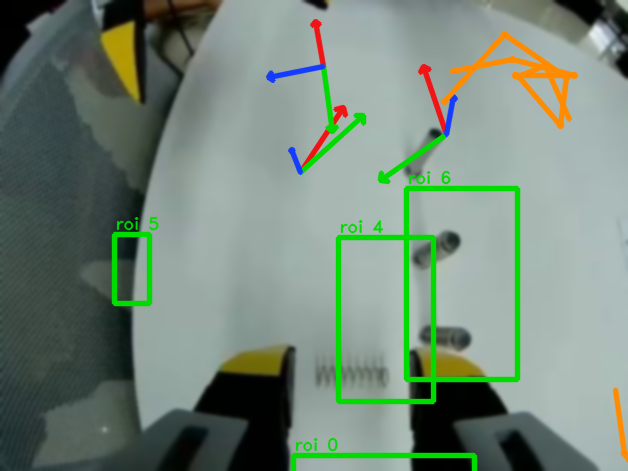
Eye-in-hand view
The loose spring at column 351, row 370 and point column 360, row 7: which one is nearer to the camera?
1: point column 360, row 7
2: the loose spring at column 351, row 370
2
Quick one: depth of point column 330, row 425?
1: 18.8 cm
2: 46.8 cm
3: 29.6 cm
1
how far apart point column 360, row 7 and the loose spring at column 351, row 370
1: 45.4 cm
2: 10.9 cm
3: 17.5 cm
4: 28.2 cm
1
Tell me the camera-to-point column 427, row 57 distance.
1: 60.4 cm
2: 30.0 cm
2
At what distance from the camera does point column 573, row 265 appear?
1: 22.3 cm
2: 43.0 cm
1
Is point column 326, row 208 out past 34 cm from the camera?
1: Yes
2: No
2
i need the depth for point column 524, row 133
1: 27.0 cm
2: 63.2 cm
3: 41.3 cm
1
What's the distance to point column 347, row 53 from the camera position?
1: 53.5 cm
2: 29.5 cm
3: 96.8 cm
2
